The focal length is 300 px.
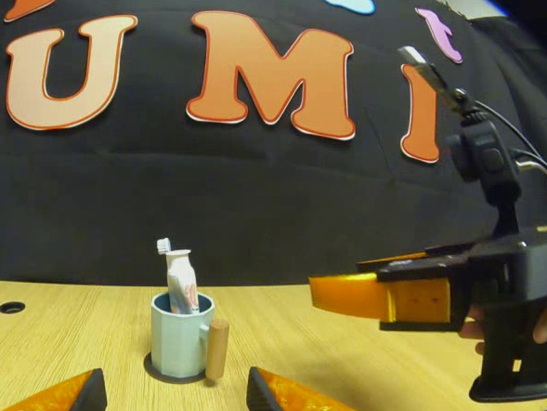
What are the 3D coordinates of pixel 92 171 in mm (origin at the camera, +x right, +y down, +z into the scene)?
(-361, -94, 526)

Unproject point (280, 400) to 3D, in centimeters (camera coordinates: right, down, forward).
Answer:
(1.0, 9.5, 10.6)

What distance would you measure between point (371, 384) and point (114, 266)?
58.0cm

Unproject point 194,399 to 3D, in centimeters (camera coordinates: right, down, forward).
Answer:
(-7.9, 26.5, 27.9)

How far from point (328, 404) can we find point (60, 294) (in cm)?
61.4

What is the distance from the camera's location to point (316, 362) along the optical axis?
1.330ft

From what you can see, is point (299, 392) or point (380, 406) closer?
point (299, 392)

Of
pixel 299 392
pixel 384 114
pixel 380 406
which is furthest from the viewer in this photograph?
pixel 384 114

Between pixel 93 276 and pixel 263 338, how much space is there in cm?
41.5

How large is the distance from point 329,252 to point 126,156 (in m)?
0.54

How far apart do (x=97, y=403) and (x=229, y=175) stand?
1.855ft

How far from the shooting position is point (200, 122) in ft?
1.93

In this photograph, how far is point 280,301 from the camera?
621 mm

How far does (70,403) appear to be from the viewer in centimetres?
7.3

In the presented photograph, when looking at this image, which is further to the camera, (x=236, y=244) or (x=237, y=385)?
(x=236, y=244)

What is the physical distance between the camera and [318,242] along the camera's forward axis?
73.6cm

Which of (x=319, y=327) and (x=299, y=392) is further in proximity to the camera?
(x=319, y=327)

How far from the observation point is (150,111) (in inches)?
21.55

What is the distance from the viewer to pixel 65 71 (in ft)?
1.52

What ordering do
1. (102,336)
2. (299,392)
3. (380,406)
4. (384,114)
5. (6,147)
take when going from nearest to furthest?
(299,392)
(380,406)
(102,336)
(6,147)
(384,114)

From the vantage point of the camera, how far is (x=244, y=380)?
33.7 centimetres

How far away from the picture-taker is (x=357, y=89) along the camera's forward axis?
2.296 ft

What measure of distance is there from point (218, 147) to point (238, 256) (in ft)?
0.92
